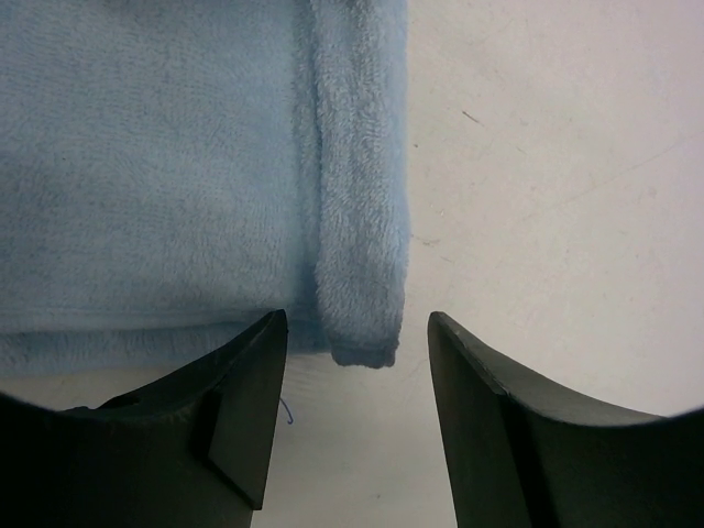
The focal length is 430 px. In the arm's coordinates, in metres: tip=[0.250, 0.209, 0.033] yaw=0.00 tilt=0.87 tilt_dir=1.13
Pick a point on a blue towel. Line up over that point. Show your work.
Blue towel: at (144, 165)
Spot straight below the gripper: (356, 322)
Offset right in the picture ≈ -0.064 m
Offset up in the picture ≈ 0.051 m
Picture right, in the arm's axes = (cos(yaw), sin(yaw)) = (cos(0.00), sin(0.00)) = (1.000, 0.000)
Picture up, in the arm's axes = (-sin(yaw), cos(yaw)) = (0.000, 1.000)
Move = offset right * picture right + offset up * picture up = -0.064 * (1.000, 0.000) + 0.051 * (0.000, 1.000) = (-0.064, 0.051) m
New position = tip + move = (0.250, 0.209) + (-0.064, 0.051) = (0.186, 0.260) m
Distance to move = sqrt((-0.064)^2 + 0.051^2) = 0.082 m
Lined up already (within 0.02 m)? 0.082 >= 0.02, so no
